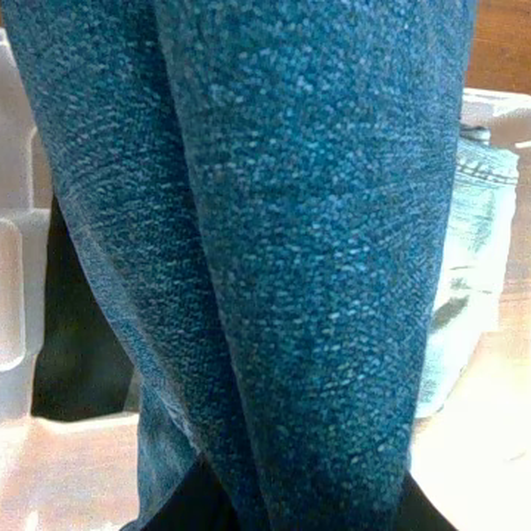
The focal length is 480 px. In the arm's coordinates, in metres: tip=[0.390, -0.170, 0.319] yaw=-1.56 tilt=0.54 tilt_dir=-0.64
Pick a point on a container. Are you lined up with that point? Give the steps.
Container: at (74, 478)
Spot straight below the gripper: (167, 292)
Error right in the picture ~ -0.072 m
Error up in the picture ~ -0.141 m
Picture right, in the arm's axes = (cos(yaw), sin(yaw)) = (cos(-1.56), sin(-1.56)) = (0.011, -1.000)
Picture up, in the arm's axes = (-sin(yaw), cos(yaw)) = (1.000, 0.011)
Move = error right * picture right + error up * picture up = -0.072 * (0.011, -1.000) + (-0.141) * (1.000, 0.011) = (-0.142, 0.070) m
Goal = tip + move = (0.390, -0.170) + (-0.142, 0.070) = (0.248, -0.100) m
Distance to move = sqrt((-0.142)**2 + 0.070**2) = 0.158 m
Lined up (within 0.02 m)? 0.158 >= 0.02, so no
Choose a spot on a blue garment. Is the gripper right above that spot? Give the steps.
Blue garment: at (264, 157)
Spot straight below the gripper: (167, 292)
Error right in the picture ~ -0.016 m, ignoring height (the point only appears right of the landing spot because of the viewpoint)
Error up in the picture ~ 0.048 m
Picture right, in the arm's axes = (cos(yaw), sin(yaw)) = (cos(-1.56), sin(-1.56)) = (0.011, -1.000)
Picture up, in the arm's axes = (-sin(yaw), cos(yaw)) = (1.000, 0.011)
Move = error right * picture right + error up * picture up = -0.016 * (0.011, -1.000) + 0.048 * (1.000, 0.011) = (0.048, 0.017) m
Goal = tip + move = (0.390, -0.170) + (0.048, 0.017) = (0.438, -0.153) m
Distance to move = sqrt(0.048**2 + 0.017**2) = 0.051 m
Lined up (within 0.02 m)? 0.051 >= 0.02, so no
